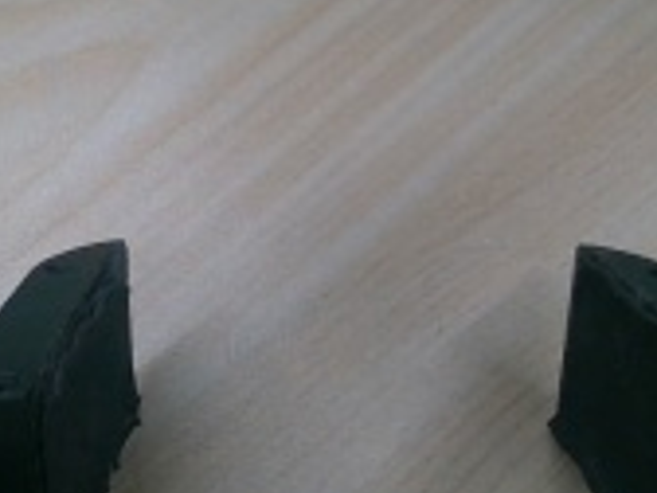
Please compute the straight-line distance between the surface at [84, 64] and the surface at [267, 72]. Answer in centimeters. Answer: 3.0 cm
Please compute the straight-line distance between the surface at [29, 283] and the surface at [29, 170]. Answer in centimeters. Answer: 4.7 cm
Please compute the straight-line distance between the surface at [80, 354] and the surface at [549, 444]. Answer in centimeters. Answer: 6.4 cm
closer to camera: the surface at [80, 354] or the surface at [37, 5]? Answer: the surface at [80, 354]
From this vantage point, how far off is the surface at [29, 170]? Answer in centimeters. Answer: 12.5 cm
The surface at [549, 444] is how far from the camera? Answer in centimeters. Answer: 11.1 cm
